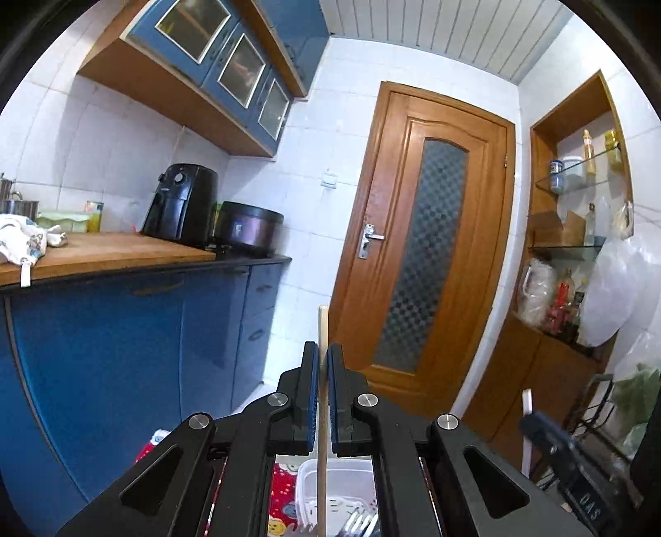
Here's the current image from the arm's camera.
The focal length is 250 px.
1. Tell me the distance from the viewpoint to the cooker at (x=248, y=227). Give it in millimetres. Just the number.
1035
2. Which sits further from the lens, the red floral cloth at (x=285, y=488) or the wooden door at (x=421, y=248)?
wooden door
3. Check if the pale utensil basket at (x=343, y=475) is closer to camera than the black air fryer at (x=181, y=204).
Yes
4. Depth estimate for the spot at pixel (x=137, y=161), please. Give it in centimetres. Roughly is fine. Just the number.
71
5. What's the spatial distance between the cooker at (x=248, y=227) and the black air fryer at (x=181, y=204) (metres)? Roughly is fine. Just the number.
0.36
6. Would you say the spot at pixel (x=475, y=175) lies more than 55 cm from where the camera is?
Yes
